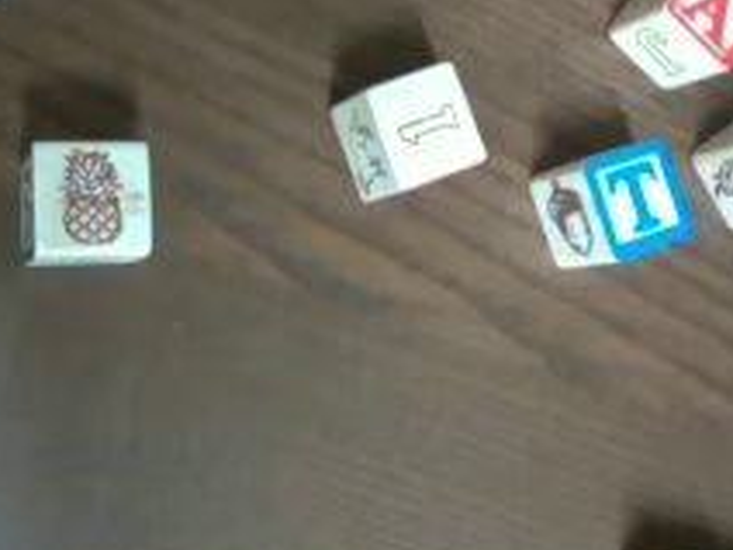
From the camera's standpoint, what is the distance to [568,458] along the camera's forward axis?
0.365m

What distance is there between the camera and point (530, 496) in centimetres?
35.9

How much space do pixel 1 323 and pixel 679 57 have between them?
0.226 meters

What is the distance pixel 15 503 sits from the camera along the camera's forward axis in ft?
0.974

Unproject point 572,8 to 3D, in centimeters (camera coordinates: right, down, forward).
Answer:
(6.7, -8.9, 37.8)

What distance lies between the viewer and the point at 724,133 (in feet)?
1.277

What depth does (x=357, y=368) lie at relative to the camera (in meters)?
0.339

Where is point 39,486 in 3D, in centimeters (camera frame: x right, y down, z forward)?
(-8.8, 5.7, 30.0)

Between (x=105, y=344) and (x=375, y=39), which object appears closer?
(x=105, y=344)

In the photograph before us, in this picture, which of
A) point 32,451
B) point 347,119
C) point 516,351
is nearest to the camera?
point 32,451

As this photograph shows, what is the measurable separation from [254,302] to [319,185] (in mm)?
41

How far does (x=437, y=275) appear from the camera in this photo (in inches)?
13.83

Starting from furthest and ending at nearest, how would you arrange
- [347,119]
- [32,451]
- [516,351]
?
[516,351], [347,119], [32,451]

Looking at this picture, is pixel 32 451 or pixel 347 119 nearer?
pixel 32 451

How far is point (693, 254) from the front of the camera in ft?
1.279

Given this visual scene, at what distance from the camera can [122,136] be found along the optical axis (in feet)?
1.031

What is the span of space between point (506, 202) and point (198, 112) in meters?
0.103

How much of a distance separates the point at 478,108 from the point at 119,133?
116 mm

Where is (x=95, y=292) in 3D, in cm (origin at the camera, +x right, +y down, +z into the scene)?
(-7.6, 0.5, 30.8)

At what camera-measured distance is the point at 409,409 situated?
345mm

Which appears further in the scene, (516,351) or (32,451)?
(516,351)

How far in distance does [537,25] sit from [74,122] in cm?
15.7

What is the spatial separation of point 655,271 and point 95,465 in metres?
0.191
